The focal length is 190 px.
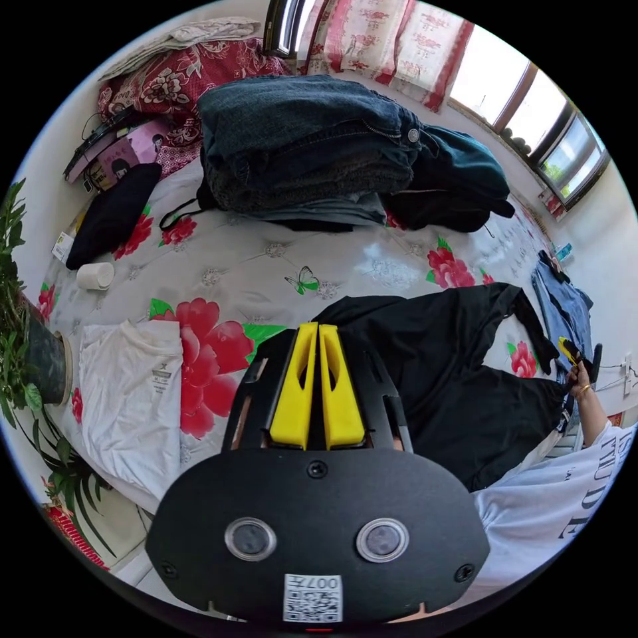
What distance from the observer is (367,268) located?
287 mm

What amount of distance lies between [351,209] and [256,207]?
161mm

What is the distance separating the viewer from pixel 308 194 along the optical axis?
0.759 feet

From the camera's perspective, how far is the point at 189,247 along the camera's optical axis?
10.00 inches

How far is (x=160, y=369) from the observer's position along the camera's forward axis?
0.181 m

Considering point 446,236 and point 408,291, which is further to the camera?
point 446,236

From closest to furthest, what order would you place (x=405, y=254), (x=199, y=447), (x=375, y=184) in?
(x=199, y=447) → (x=375, y=184) → (x=405, y=254)

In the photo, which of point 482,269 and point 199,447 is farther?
point 482,269

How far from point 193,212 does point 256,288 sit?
0.233 meters

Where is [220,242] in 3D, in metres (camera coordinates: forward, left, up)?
(0.264, 0.166, 0.134)

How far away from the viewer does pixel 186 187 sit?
0.297 meters

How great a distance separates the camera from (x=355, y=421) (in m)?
0.065

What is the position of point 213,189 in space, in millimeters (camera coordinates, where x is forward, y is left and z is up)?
(172, 132, 164)

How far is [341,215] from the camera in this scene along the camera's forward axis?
0.949ft

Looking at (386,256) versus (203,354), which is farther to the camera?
(386,256)

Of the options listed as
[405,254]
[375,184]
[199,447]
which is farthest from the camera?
[405,254]

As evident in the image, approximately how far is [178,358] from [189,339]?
0.100 ft

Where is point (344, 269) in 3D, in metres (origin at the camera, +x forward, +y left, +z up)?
(0.279, -0.035, 0.084)

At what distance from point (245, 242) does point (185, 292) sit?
12.1 cm

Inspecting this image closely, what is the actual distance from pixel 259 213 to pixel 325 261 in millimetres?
141

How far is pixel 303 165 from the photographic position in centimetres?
16.3

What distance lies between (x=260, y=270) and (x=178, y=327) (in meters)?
0.141

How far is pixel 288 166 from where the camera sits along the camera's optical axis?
15.8cm
